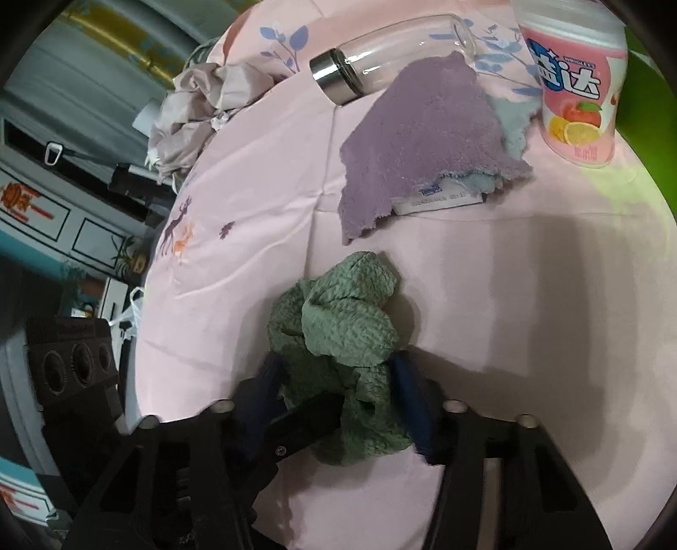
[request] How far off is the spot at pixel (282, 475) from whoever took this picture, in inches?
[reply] Around 4.9 inches.
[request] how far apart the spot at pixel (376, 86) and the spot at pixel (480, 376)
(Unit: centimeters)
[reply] Roughly 27.7 centimeters.
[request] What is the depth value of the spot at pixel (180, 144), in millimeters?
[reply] 419 millimeters, roughly.
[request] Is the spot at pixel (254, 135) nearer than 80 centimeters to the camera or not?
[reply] yes
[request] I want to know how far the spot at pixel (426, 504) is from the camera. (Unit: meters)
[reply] The camera is 0.083 meters from the spot at pixel (426, 504).
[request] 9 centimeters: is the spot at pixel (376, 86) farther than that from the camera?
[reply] yes
